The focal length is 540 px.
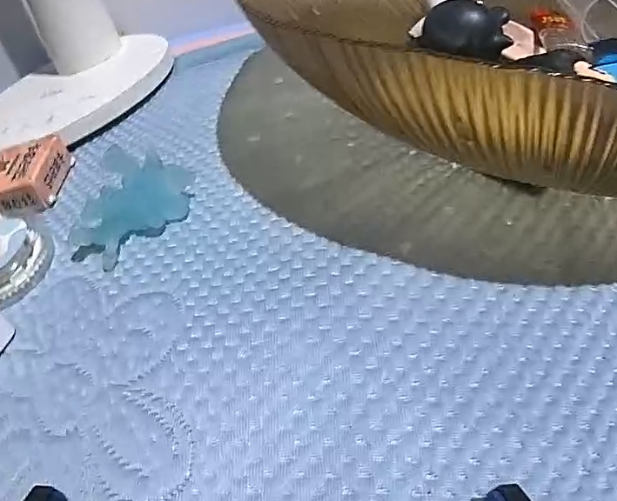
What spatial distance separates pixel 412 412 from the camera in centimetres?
13.3

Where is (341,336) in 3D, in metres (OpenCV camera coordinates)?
(0.010, 0.025, 0.154)

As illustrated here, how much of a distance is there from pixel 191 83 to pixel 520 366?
24.4 centimetres

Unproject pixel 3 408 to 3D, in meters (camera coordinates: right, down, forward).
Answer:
(-0.105, 0.051, 0.157)

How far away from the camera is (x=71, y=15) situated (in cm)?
30.8

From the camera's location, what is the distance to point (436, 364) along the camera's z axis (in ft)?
0.466

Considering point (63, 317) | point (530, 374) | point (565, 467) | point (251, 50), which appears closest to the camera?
point (565, 467)

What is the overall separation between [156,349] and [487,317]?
4.04 inches

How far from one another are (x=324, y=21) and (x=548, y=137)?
0.543ft

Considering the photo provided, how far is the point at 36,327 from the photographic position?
182 mm

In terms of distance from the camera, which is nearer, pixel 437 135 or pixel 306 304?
pixel 437 135

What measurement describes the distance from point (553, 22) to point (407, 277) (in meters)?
0.193

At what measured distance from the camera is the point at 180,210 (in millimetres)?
208

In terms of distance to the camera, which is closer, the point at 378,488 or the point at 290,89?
the point at 378,488

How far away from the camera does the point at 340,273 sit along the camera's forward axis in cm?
17.2

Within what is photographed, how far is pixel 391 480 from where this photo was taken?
0.394ft

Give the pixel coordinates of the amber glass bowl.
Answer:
(545,136)

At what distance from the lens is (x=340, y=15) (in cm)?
26.3
